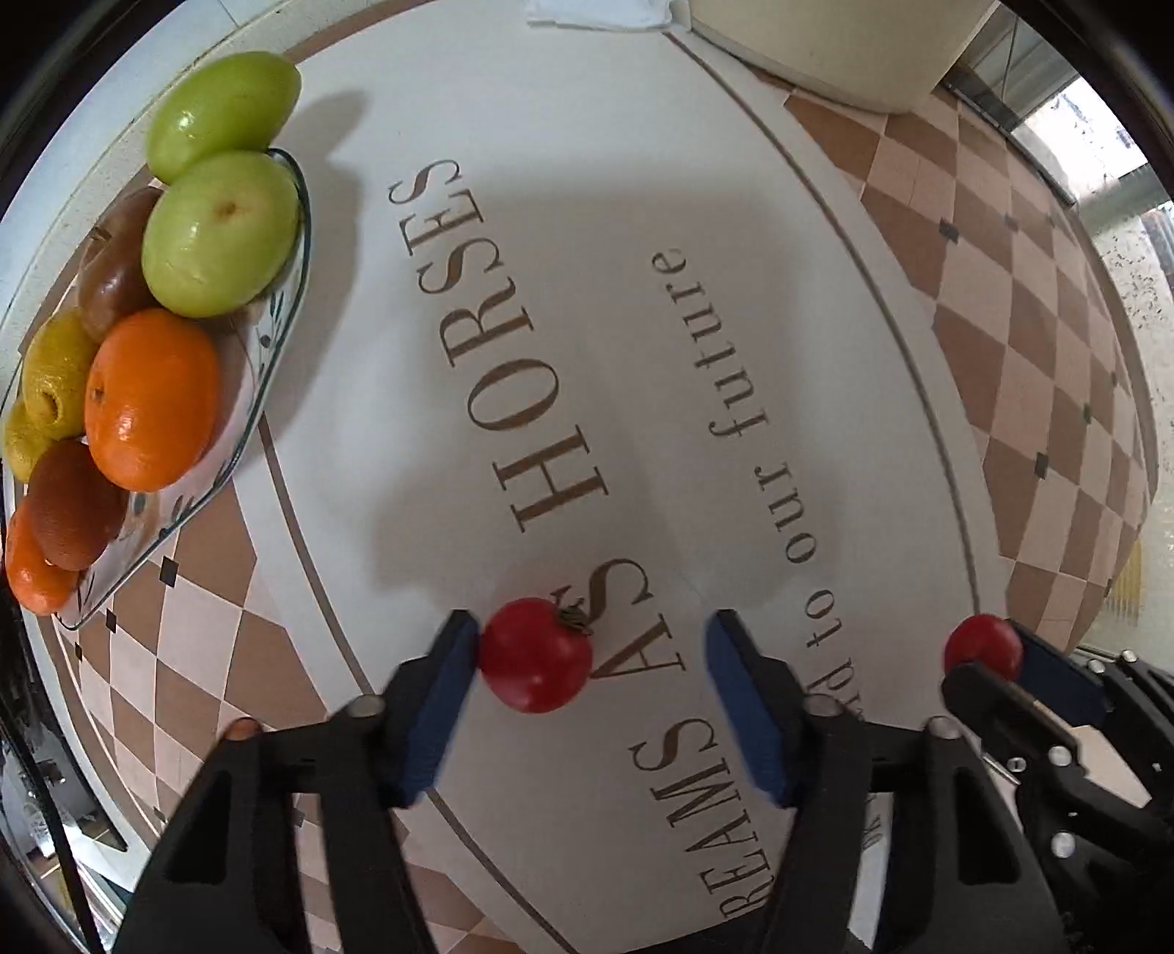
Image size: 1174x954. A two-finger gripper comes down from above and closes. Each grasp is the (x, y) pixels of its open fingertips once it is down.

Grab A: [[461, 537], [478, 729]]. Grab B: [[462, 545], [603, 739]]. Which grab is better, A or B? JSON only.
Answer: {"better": "B", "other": "slips"}

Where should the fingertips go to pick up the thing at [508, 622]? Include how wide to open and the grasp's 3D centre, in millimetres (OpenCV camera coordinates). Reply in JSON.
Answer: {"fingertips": [[452, 623], [626, 664]], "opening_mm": 57, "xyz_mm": [-16, 46, 135]}

